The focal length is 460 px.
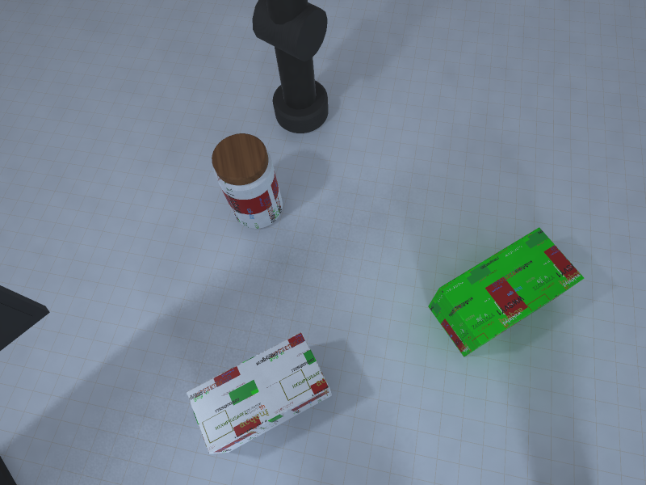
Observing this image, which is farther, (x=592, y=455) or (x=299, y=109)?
(x=299, y=109)

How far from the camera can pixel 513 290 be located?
1.527ft

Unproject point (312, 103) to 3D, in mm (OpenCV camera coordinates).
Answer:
(-14, -190, 621)

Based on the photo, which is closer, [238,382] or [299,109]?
[238,382]

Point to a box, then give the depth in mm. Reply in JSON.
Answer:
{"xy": [502, 290], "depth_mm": 466}

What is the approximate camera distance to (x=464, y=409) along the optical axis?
19.25 inches

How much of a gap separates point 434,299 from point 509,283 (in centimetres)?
7.9

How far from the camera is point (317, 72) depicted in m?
0.689

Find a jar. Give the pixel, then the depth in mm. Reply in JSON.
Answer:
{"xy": [248, 179], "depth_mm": 482}

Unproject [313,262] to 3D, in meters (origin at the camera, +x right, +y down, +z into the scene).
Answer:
(-0.012, 0.025, 0.565)

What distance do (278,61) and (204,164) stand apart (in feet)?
0.578

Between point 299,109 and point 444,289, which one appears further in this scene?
point 299,109

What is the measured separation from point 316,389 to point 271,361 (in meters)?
0.050

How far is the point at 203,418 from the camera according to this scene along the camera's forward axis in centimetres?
42.4

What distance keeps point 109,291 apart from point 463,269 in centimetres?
43.5

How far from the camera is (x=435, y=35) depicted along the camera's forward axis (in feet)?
2.324

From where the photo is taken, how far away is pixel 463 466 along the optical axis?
0.467m

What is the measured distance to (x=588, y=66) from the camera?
670 mm

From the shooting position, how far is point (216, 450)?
41.7 centimetres
